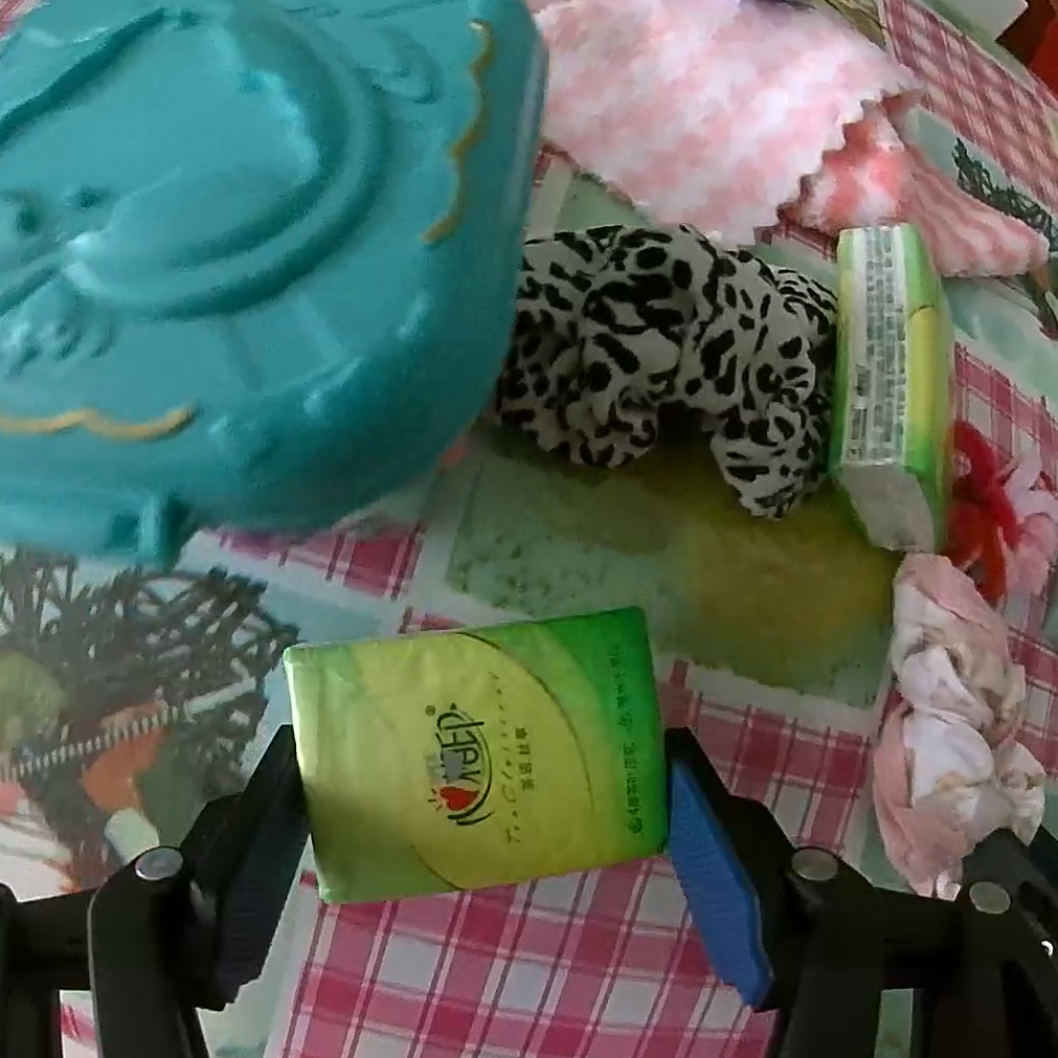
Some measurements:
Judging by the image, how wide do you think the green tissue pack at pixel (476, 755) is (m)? ~0.061 meters
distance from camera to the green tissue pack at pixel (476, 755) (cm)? ~10.1 centimeters
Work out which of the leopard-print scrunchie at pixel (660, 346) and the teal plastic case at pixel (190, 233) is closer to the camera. the teal plastic case
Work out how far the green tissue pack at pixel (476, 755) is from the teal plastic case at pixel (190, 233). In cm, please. ~8.4 centimeters
